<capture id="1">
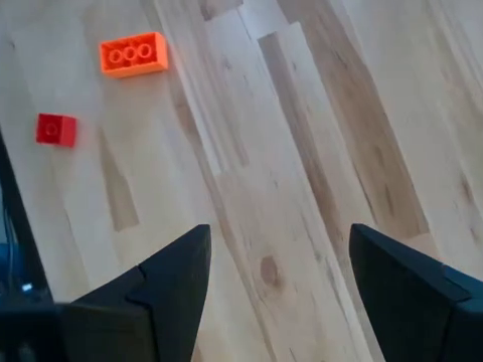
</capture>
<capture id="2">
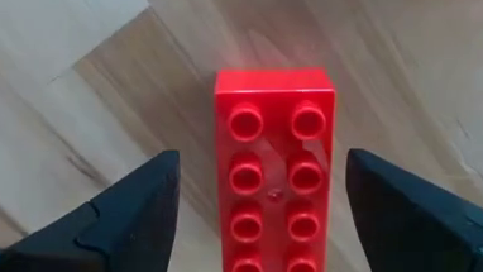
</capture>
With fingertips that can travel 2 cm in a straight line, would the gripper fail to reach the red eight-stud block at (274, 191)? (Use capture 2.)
no
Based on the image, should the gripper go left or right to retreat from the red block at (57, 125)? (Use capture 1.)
right
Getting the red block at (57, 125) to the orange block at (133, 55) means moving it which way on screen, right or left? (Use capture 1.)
right
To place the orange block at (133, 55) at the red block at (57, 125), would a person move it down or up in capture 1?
down
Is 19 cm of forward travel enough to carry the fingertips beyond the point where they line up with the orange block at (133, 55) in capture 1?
no
